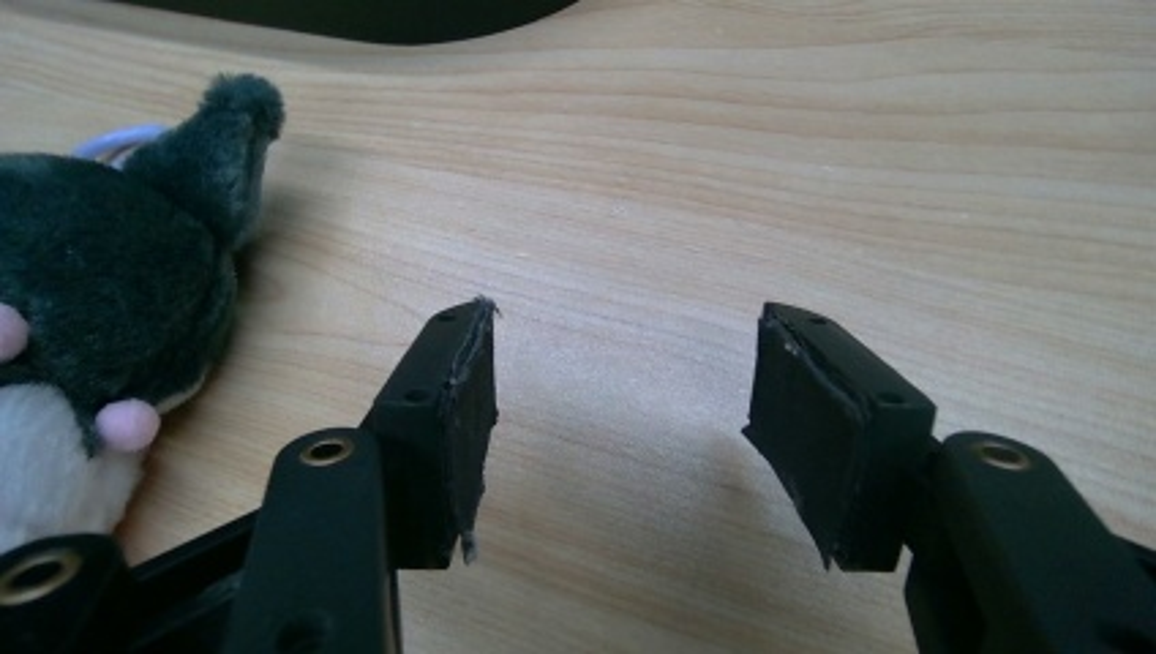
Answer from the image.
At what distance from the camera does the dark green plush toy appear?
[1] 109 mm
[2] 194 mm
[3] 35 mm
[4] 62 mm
1
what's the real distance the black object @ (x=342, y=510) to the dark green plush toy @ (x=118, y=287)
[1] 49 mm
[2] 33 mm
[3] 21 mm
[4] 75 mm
4
